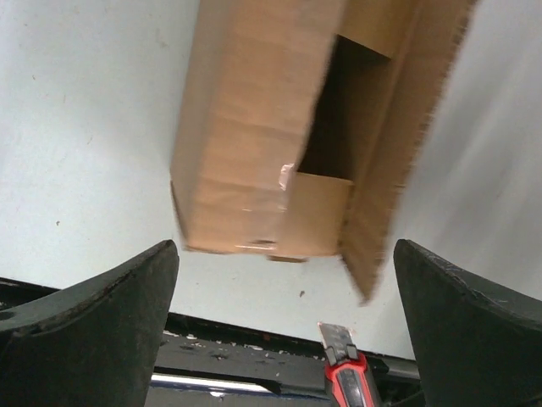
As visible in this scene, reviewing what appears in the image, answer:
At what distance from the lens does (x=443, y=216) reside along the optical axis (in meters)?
0.44

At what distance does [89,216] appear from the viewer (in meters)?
0.28

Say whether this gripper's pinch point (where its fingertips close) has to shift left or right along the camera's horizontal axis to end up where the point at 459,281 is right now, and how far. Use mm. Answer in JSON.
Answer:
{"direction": "right", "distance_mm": 44}

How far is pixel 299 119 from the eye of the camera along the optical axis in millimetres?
181

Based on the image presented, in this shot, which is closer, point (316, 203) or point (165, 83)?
point (316, 203)

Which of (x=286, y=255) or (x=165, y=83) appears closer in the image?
(x=286, y=255)

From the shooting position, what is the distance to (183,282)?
1.095 feet

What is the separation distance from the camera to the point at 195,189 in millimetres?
178

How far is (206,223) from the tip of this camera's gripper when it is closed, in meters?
0.05

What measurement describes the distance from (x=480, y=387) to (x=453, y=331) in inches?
0.62

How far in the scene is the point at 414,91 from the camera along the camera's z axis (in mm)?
176

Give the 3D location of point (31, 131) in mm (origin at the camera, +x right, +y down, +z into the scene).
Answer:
(-157, -48, 247)

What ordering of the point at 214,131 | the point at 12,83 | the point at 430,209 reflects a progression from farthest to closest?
the point at 430,209 > the point at 12,83 > the point at 214,131

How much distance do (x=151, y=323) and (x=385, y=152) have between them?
14.1 cm

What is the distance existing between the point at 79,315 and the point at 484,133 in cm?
45.2

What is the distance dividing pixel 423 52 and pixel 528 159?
39.1 cm

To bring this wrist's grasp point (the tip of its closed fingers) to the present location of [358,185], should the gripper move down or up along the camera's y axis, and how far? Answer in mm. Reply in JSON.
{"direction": "up", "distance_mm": 29}

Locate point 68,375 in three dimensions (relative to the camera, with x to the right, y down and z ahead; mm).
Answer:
(-42, 36, 77)

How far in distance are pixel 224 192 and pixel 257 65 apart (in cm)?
6.2

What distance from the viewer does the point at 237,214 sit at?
0.617 ft

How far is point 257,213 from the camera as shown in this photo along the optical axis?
0.19 m

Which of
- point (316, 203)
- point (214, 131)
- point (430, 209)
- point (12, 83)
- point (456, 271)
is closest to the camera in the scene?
point (456, 271)

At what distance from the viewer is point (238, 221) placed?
190 mm

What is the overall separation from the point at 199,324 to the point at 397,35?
0.30m

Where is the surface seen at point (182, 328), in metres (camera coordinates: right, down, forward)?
(-0.085, 0.121, 0.357)

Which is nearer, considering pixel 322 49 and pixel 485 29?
pixel 322 49

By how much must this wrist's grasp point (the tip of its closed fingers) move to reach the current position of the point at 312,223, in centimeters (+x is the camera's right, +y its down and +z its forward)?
(1.8, -0.6, 6.4)
